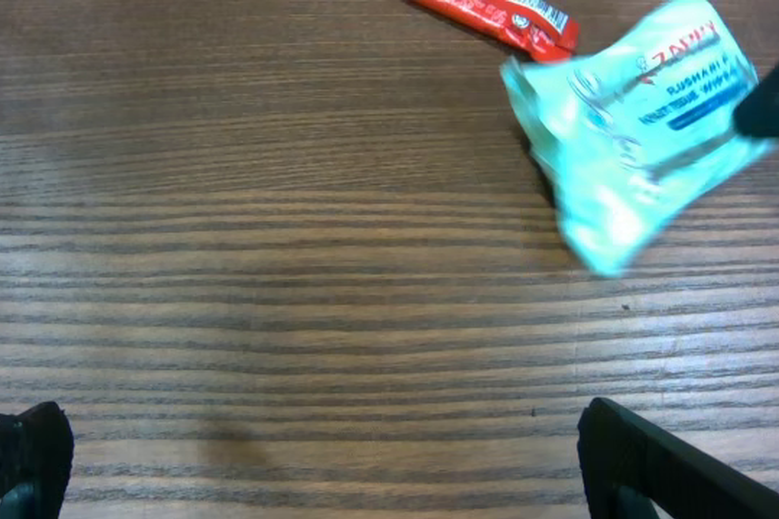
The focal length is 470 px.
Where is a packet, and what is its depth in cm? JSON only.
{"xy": [626, 109], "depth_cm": 18.0}
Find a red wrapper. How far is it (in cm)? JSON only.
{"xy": [523, 22], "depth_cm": 20.5}
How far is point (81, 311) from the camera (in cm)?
16.5
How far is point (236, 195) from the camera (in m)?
0.18
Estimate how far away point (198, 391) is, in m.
0.16
